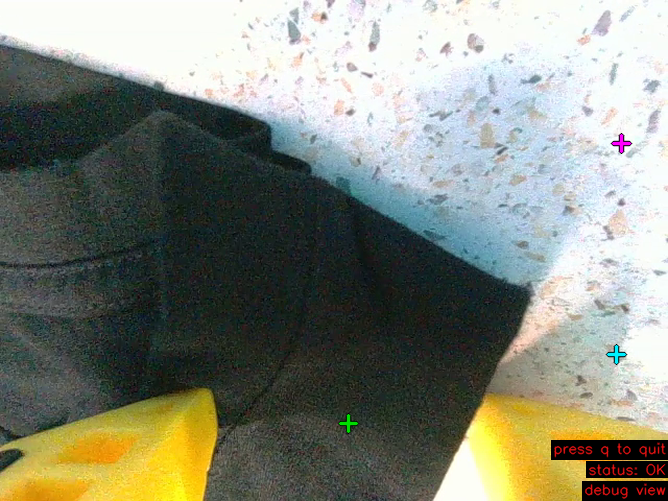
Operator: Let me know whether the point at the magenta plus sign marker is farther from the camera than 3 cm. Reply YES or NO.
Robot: YES
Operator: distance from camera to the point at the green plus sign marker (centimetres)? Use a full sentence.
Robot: The point at the green plus sign marker has a depth from the camera of 9.1 cm.
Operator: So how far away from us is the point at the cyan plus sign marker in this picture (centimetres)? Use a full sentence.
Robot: The point at the cyan plus sign marker sits 7.7 cm from the camera.
